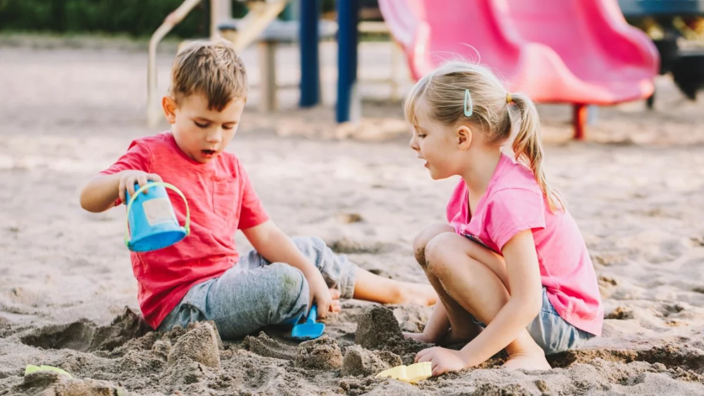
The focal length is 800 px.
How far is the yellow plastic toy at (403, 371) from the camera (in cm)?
194.0
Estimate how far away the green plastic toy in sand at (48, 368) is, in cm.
191.1
